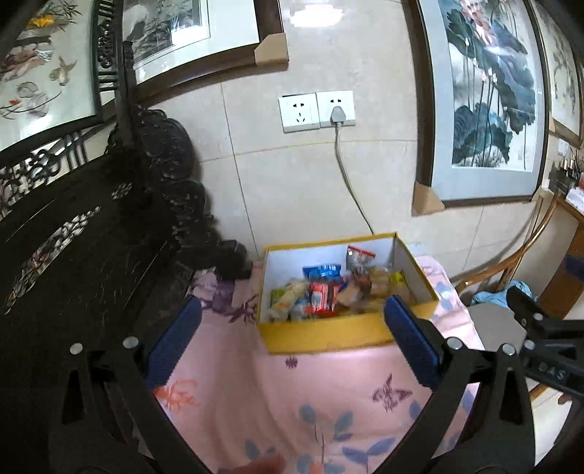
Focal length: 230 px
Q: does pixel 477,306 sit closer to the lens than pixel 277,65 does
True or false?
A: false
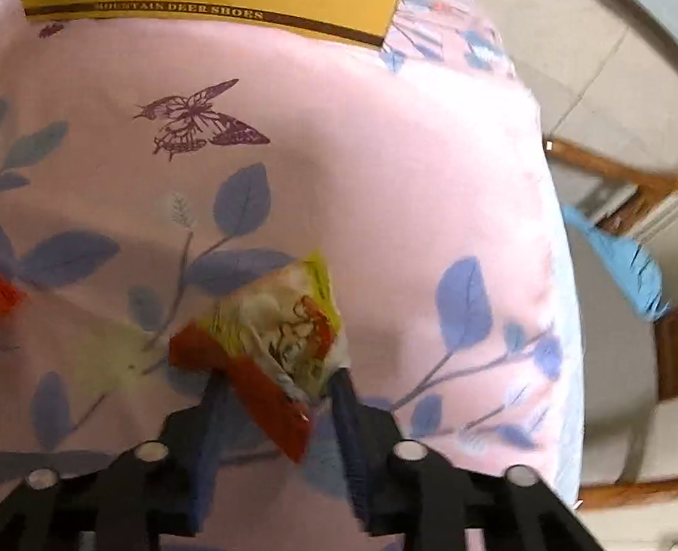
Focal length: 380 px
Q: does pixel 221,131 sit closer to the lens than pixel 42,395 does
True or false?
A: false
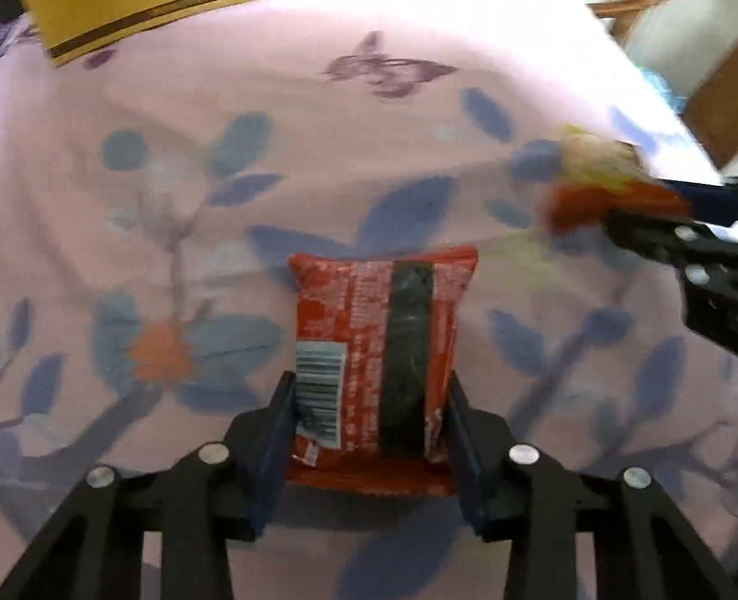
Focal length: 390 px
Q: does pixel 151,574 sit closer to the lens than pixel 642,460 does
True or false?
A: true
